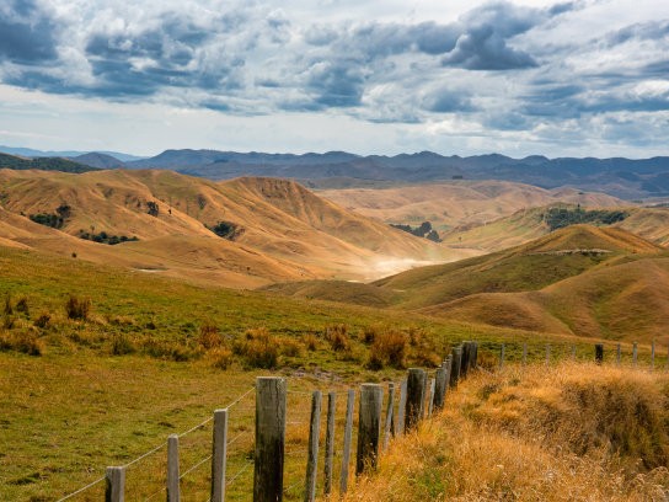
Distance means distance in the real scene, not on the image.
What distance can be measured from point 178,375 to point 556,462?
12405 millimetres

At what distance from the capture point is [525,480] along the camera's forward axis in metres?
8.03

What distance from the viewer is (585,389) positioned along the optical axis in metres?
12.7

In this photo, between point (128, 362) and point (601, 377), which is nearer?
point (601, 377)

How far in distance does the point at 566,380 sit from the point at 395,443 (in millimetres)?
6138

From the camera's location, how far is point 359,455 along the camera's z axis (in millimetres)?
7954

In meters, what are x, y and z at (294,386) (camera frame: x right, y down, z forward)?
(-1.30, 4.44, 17.89)

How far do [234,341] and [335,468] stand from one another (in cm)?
1290

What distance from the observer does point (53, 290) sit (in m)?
26.6

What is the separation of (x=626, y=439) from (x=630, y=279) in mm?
72770

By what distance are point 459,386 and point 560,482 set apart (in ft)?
18.5

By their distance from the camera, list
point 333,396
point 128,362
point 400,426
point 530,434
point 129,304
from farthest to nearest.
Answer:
1. point 129,304
2. point 128,362
3. point 530,434
4. point 400,426
5. point 333,396

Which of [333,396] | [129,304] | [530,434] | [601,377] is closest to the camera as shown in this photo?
[333,396]

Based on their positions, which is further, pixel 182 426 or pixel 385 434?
pixel 182 426

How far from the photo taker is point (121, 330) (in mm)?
22136

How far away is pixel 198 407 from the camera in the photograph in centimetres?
1419

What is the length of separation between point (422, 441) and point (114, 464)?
5.43m

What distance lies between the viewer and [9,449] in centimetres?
1018

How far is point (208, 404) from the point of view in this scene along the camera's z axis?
47.9 feet

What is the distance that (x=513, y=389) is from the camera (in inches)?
509

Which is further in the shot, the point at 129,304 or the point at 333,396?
the point at 129,304

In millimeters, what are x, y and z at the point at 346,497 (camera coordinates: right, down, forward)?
(153, 3208, 7119)

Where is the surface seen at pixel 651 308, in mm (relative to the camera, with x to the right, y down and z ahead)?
(38705, 7005, 66077)
